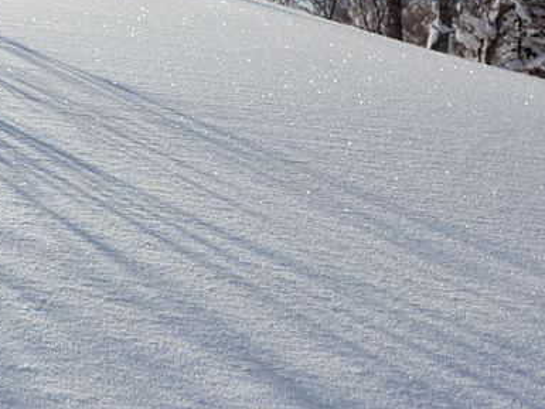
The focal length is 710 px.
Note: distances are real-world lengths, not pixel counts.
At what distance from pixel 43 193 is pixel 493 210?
61.5 inches

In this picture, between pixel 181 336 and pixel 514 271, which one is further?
pixel 514 271

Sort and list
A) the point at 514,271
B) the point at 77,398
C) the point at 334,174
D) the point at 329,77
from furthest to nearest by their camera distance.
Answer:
the point at 329,77 > the point at 334,174 > the point at 514,271 > the point at 77,398

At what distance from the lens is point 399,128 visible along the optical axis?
3364 millimetres

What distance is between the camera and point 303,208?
2.42 meters

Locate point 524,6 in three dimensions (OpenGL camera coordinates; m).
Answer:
(4.37, 3.45, -13.41)

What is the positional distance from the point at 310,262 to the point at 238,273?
0.24 meters

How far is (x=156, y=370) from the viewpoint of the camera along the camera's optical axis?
59.5 inches

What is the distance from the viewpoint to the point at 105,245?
1.95 meters

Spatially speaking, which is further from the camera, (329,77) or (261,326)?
(329,77)

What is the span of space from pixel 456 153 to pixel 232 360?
5.99ft

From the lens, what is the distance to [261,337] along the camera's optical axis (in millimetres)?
1705

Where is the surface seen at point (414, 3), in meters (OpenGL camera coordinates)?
(3.50, 5.05, -18.96)

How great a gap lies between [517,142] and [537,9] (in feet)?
38.7

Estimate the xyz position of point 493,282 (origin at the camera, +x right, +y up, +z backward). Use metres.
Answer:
(0.63, -0.23, -2.12)

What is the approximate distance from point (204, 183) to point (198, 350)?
3.16ft

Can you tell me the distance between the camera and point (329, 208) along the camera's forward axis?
244 cm

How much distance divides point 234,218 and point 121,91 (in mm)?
1276

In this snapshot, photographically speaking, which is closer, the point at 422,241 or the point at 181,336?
the point at 181,336

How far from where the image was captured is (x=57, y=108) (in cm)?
290

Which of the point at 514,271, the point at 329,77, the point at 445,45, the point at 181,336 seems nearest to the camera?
the point at 181,336

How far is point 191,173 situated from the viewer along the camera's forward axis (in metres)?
2.53

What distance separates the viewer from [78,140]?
8.62 ft
